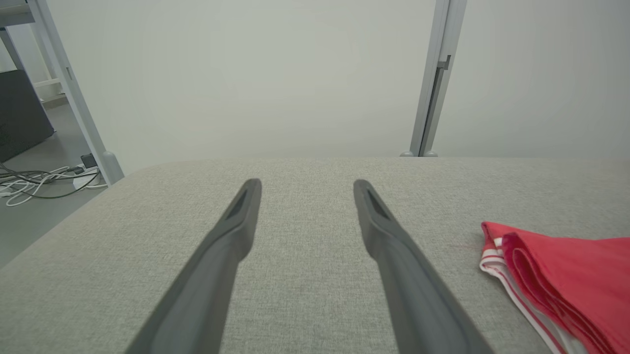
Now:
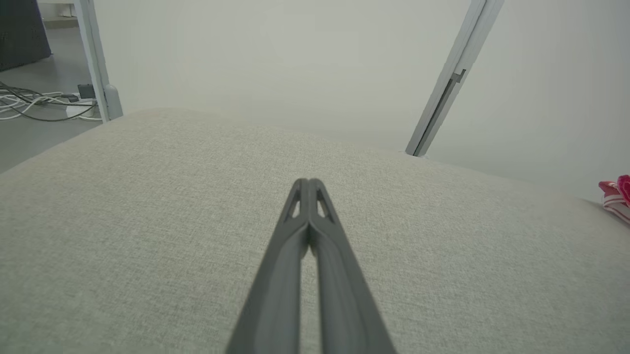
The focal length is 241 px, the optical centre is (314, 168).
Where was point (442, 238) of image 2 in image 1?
[466, 252]
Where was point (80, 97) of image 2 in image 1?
[85, 167]
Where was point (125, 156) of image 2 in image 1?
[112, 230]
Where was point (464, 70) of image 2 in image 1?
[449, 55]
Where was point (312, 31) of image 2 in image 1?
[286, 55]
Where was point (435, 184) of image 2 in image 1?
[446, 185]
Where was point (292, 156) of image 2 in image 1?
[285, 189]
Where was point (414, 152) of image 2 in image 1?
[420, 149]
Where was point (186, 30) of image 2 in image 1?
[166, 83]
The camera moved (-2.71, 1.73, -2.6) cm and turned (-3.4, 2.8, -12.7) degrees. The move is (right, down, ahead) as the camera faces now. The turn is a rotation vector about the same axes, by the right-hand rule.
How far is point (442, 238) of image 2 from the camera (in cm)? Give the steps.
Same point in image 1: (466, 252)
Lens distortion: small
With the camera's turn undone = (466, 252) rotated by (3.4, -2.8, 12.7) degrees = (428, 263)
Parallax in y = 263 - 238 = 25 px
Pixels from centre = 263 - 168 = 95 px
Depth = (focal length × move down - pixels from centre × move ahead) / parallax = (241 × 1.73 - 95 × (-2.6)) / 25 = (416.93 - (-247)) / 25 = 663.93 / 25 = 26.6 cm
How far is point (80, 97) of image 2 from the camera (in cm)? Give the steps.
Same point in image 1: (85, 167)
Lens distortion: too large to triangulate
Depth by eye ≈ 113.7 cm
